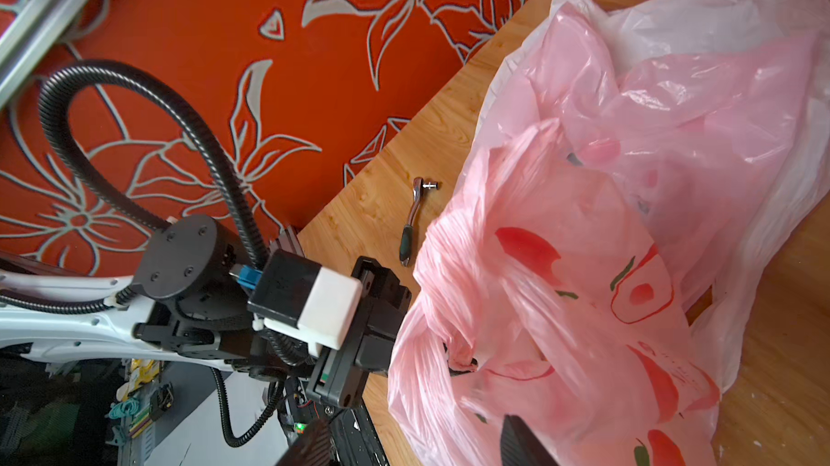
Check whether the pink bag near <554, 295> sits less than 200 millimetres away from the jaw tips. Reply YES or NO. YES
